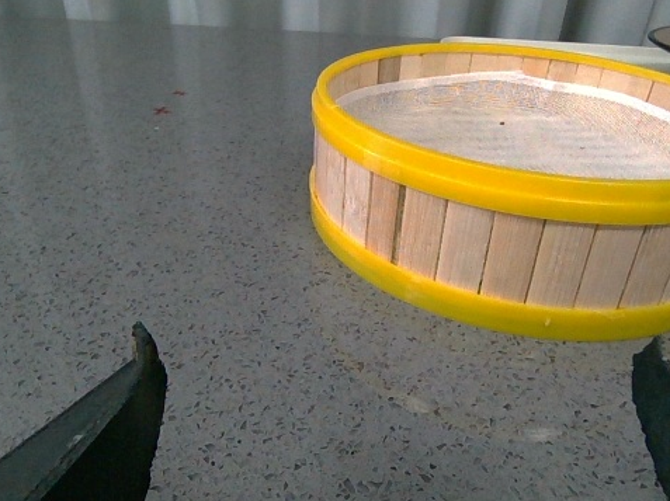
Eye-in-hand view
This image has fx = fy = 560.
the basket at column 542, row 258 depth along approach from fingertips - 9.6 centimetres
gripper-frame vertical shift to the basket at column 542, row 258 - down by 3.3 centimetres
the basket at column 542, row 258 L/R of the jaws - right
